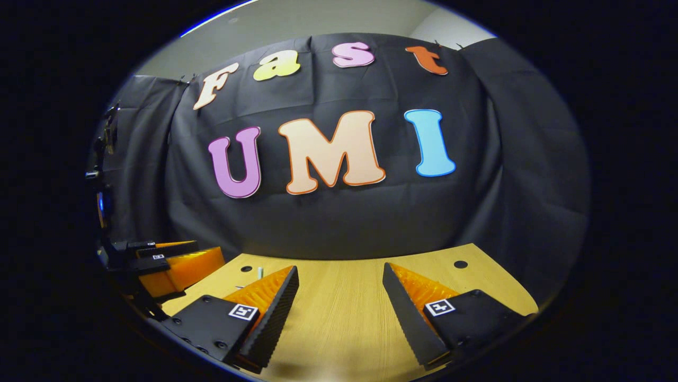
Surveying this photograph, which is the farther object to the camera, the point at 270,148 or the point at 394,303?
the point at 270,148

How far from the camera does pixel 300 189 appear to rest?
61.6cm

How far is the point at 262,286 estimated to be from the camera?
10.1cm

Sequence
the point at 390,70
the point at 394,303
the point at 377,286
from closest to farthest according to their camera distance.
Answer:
the point at 394,303 < the point at 377,286 < the point at 390,70

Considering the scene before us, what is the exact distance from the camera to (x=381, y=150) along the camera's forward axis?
0.582m

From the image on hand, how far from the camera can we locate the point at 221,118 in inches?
21.74

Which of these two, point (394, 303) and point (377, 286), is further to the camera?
point (377, 286)

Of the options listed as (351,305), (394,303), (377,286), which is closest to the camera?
(394,303)

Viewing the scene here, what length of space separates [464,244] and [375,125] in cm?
70.3

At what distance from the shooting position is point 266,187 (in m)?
0.626

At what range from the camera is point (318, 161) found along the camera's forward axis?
594 millimetres

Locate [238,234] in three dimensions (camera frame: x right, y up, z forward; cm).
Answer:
(-48.4, -21.3, 69.1)

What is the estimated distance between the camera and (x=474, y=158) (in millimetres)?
543

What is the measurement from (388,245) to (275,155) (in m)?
0.593

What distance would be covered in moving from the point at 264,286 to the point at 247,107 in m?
0.758

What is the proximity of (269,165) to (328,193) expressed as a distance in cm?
26.0

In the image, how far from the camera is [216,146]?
0.568 m

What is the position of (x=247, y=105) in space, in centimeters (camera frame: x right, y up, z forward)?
(-39.6, 43.6, 55.5)

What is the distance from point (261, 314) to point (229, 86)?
95.1 centimetres

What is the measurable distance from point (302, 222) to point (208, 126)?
0.687 meters

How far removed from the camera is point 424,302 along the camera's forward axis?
76mm

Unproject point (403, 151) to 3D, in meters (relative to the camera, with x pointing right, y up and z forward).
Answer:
(0.235, 0.183, 0.575)

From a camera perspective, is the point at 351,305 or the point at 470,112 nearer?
the point at 351,305
